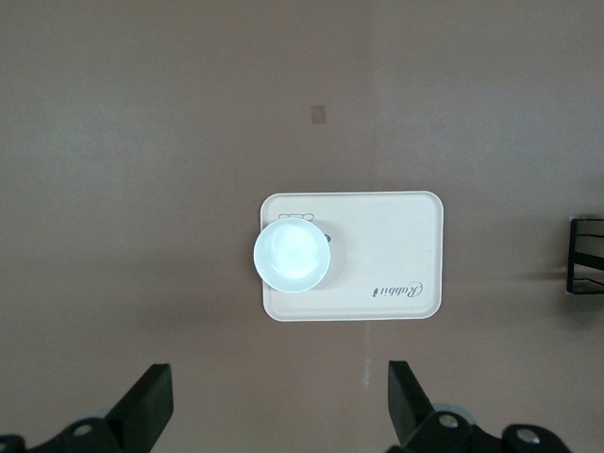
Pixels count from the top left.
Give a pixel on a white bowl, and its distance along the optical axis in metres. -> [292, 256], 0.609 metres
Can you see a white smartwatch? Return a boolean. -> false
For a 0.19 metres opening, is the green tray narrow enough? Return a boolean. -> I'd need a view that shows the green tray, and this one doesn't.
